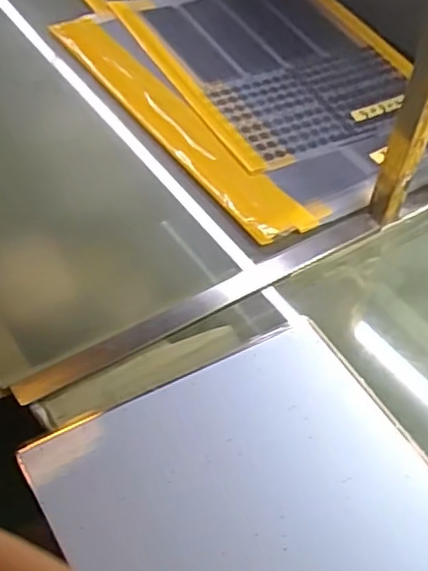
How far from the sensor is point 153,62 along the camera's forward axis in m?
0.952

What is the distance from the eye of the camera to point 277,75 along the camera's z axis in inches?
37.84

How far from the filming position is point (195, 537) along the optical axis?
0.511 metres

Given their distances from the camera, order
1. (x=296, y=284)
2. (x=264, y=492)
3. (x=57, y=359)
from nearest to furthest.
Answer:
(x=264, y=492) < (x=57, y=359) < (x=296, y=284)

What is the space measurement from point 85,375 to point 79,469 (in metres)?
0.105

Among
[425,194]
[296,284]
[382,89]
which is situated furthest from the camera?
[382,89]

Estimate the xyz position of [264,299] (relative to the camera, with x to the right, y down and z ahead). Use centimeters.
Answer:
(5.6, 2.0, 69.4)

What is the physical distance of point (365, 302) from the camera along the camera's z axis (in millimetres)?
719

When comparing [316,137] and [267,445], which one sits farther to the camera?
[316,137]

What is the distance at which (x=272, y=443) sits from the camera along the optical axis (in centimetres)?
57.6

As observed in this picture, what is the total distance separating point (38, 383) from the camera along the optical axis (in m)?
0.607

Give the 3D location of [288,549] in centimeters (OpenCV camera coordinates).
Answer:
(6.6, 23.2, 50.5)

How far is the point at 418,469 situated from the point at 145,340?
12.00 inches

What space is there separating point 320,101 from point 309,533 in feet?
2.086

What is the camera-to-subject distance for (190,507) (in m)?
0.530

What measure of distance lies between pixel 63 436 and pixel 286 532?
0.746ft

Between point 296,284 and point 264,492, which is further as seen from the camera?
point 296,284

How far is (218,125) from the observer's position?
86.7 cm

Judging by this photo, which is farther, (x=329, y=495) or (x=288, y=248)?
(x=288, y=248)

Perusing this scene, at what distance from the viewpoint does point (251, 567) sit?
49.4 centimetres

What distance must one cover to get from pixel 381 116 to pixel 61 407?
0.610 m

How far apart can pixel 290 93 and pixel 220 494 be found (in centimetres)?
61.8

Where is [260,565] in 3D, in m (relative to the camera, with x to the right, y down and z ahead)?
(0.040, 0.242, 0.496)
